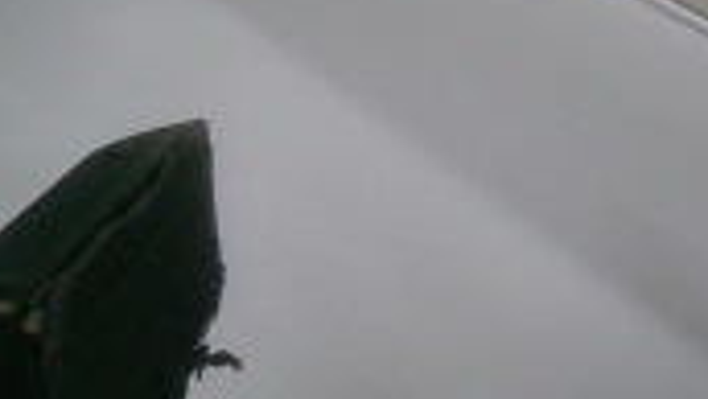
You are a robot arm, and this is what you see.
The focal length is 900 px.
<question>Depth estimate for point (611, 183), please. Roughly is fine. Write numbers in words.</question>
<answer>Twenty-one centimetres</answer>
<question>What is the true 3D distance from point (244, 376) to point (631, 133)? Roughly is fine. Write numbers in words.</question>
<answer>Eleven centimetres</answer>
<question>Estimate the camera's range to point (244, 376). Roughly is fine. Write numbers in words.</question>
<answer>Nineteen centimetres</answer>
